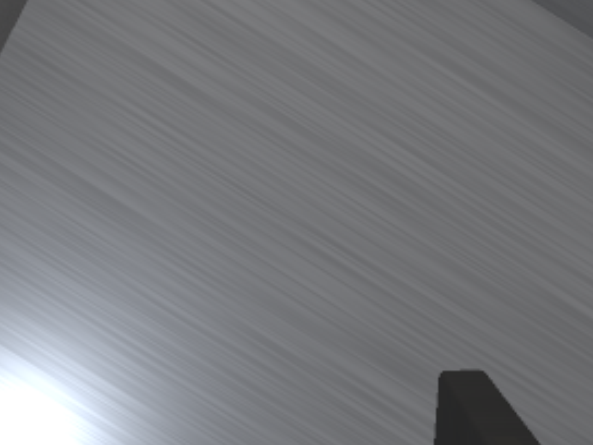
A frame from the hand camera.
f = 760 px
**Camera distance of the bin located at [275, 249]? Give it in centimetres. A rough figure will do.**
about 26 cm

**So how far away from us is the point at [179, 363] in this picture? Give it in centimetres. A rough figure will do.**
about 27 cm

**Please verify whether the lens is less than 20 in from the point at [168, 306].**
yep

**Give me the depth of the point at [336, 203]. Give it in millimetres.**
about 255 mm

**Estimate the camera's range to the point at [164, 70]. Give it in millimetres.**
about 244 mm

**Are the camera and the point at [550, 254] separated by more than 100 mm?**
yep

